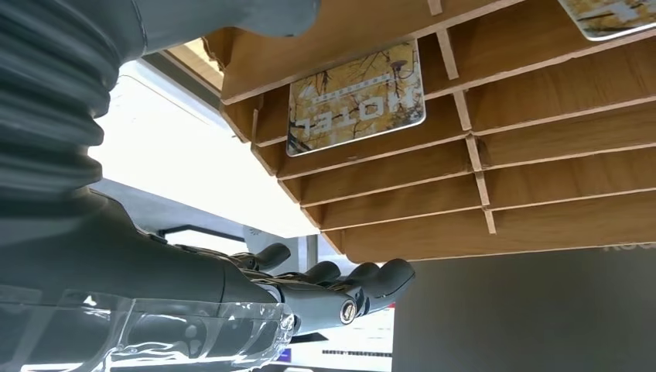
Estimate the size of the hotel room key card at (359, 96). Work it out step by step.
Physical size ≈ 5.3 cm
Endpoints: (287, 115), (421, 80)
Size in pixels = sqrt((421 - 287)^2 + (115 - 80)^2) = 138 px
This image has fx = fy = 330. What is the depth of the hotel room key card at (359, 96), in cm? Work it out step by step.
Depth = focal length * physical size / size in pixels = 330 * 5.3 / 138 = 12.7 cm
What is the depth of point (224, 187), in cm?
48.5
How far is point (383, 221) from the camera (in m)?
0.197
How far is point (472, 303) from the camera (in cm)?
25.0
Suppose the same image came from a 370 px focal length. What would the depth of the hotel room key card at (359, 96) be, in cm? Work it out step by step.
Depth = focal length * physical size / size in pixels = 370 * 5.3 / 138 = 14.2 cm
